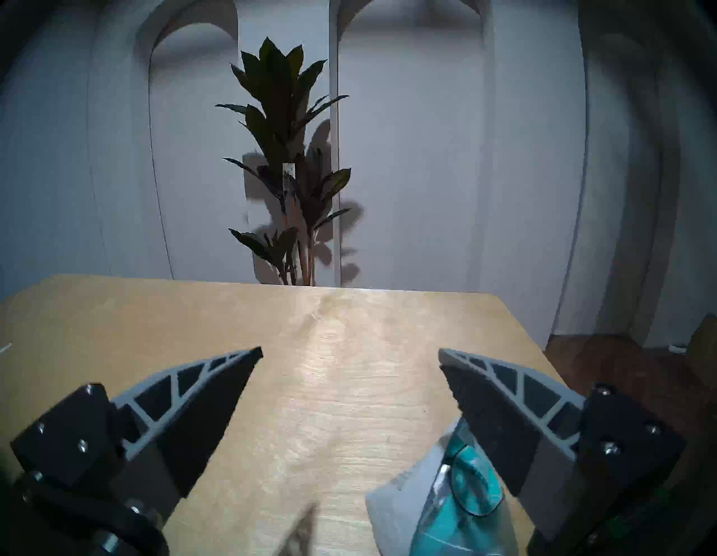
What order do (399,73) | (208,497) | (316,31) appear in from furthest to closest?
(399,73)
(316,31)
(208,497)

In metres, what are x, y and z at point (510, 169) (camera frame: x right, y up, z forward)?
(0.777, 0.524, 1.260)

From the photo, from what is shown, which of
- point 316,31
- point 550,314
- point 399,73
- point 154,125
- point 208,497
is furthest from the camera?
point 154,125

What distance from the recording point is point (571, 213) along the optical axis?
4.188 ft

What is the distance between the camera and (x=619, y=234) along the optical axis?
141.8cm

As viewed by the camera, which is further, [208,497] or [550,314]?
[550,314]

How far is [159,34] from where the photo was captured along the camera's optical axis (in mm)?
1367

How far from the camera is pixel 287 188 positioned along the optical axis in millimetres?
1260

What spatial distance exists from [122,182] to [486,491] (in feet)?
7.332

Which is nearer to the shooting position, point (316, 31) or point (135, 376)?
point (135, 376)

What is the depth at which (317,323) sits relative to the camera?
0.413 m

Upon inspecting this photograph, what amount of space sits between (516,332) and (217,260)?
6.203 ft

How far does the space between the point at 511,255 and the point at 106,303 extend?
1629 mm

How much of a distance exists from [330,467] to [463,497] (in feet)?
0.384

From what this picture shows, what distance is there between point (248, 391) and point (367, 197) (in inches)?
56.72

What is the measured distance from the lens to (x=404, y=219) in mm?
1590

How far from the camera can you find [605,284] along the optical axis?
1526 mm

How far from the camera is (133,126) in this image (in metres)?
1.448

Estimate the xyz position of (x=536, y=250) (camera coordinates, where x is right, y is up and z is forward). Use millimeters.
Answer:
(976, 138, 1363)

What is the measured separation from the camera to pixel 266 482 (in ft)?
0.611

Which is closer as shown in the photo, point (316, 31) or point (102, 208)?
point (316, 31)

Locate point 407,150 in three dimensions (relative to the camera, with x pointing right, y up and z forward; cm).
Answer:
(30.2, 69.5, 146.6)

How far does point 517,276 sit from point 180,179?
215.9cm
